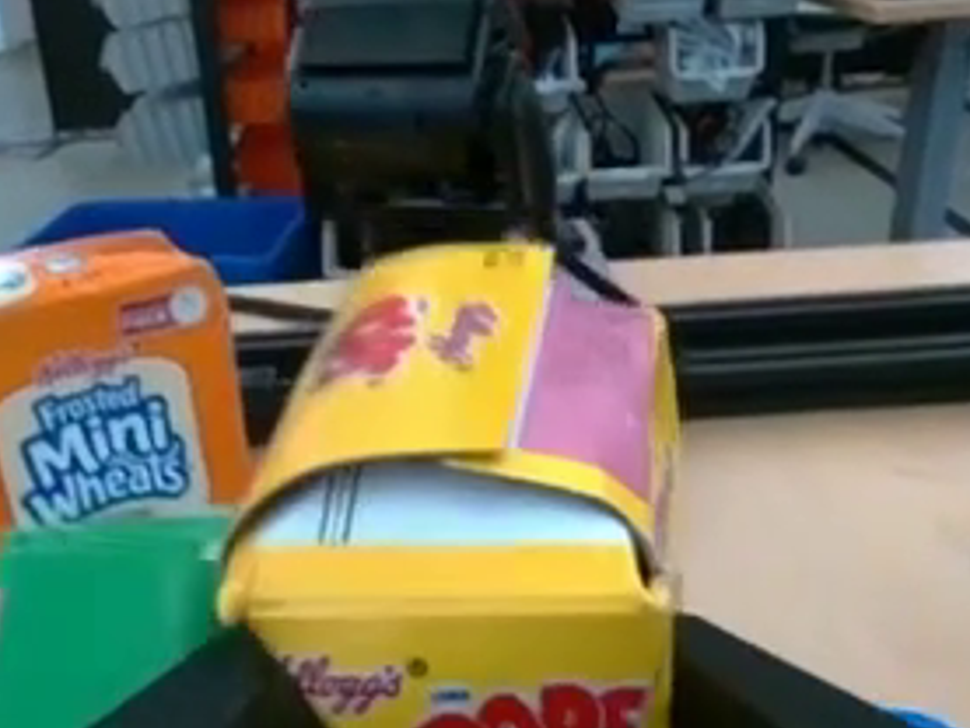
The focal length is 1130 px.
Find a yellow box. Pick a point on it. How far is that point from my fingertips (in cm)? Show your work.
Where the fingertips would meet: at (462, 658), depth ≈ 10.9 cm
Yellow box: at (442, 579), depth ≈ 8.9 cm
Forward = object depth − fingertip depth = 8.9 − 10.9 = -2.0 cm
Right of the fingertips ≈ -0.3 cm
Down from the fingertips ≈ -1.0 cm
Total distance = √(forward² + right² + down²) = √((-2.0)² + (-0.3)² + (-1.0)²) = 2.3 cm
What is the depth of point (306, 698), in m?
0.093
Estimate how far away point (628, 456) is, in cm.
9.8
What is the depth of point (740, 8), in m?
1.832
